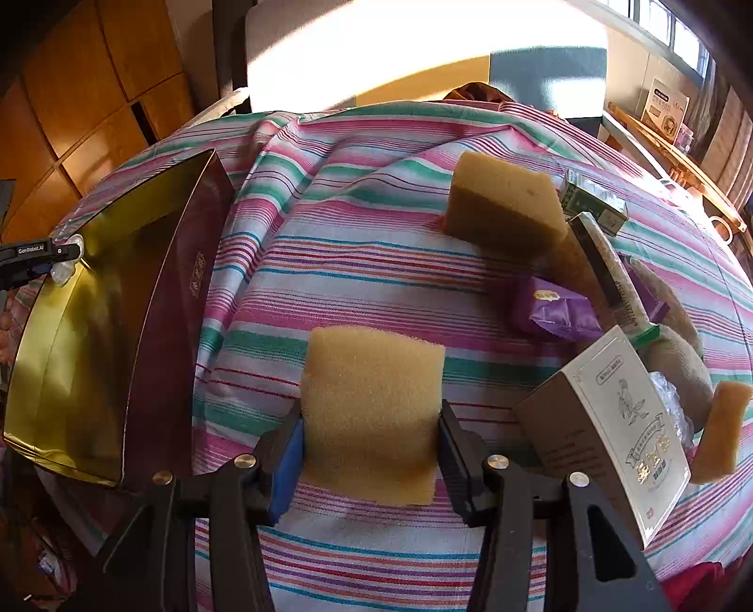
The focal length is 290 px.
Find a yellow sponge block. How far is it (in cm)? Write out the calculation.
Position in the image: (372, 410)
Edges: (302, 411), (438, 420)
Size in pixels = sqrt((438 - 302)^2 + (420 - 411)^2) = 136 px
Physical size ≈ 5.0 cm
Depth = focal length * physical size / size in pixels = 290 * 5.0 / 136 = 10.7 cm
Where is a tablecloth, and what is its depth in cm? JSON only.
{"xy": [376, 263], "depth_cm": 18.2}
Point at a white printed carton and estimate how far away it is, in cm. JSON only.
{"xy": [611, 423], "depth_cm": 7.9}
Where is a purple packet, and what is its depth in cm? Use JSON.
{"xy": [555, 311], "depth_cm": 11.9}
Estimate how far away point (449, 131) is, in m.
0.263
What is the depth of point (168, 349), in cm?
12.7
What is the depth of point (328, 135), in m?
0.295
